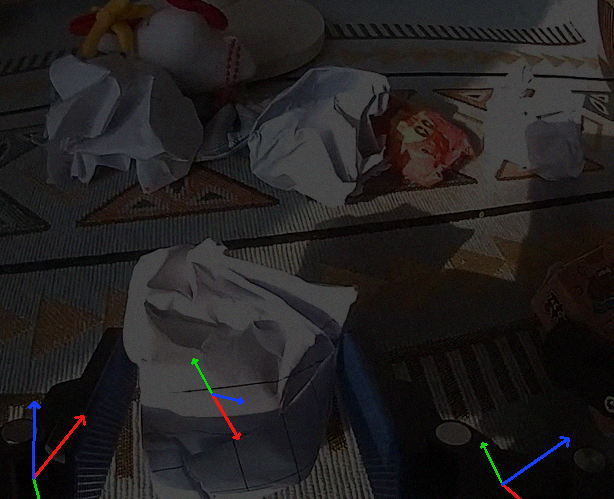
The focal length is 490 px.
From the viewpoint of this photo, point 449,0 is 383 millimetres away.
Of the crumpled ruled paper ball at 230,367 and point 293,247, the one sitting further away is point 293,247.
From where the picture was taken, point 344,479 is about 128 millimetres away.
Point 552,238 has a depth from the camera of 203 millimetres.
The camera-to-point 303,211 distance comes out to 201 millimetres.
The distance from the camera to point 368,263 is 185 millimetres.
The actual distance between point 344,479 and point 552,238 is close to 143 millimetres.
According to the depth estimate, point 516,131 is 215 millimetres from the camera.
